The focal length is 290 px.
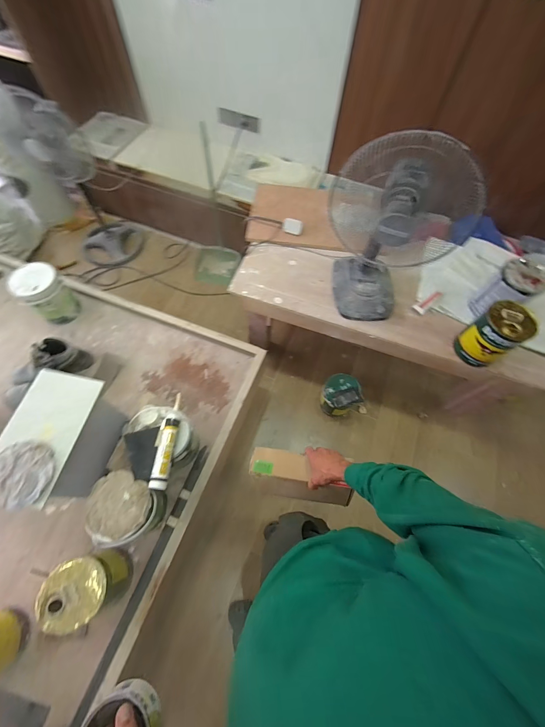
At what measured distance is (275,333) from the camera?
1671 millimetres

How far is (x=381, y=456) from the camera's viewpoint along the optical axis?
146.6cm

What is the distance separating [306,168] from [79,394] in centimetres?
161.3

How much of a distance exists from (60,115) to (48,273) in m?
0.832

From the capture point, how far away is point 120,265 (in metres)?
1.944

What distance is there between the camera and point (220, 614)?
1.254 m

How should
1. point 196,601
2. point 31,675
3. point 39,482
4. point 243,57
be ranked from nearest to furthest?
1. point 39,482
2. point 31,675
3. point 196,601
4. point 243,57

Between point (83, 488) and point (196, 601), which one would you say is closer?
point (83, 488)

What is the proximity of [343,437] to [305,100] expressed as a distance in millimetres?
1709

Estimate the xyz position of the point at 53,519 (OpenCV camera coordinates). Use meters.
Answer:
(-0.760, 0.540, 1.019)

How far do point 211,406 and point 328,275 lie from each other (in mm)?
748

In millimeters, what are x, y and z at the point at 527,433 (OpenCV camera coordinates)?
(1294, 355, 1492)

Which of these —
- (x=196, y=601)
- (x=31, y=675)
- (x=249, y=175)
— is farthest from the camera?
(x=249, y=175)

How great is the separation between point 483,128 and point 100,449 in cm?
208.4

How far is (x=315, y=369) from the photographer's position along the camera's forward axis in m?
1.654

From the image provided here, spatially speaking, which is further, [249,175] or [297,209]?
[249,175]

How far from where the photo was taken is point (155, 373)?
1272mm

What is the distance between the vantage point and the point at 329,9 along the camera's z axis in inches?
47.14

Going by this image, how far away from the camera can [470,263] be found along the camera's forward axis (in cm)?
139.3

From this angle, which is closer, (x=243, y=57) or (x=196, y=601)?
(x=196, y=601)

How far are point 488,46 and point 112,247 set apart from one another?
2119mm

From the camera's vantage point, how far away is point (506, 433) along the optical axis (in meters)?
1.491

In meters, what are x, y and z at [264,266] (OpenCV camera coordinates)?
(-0.037, -0.424, 1.279)
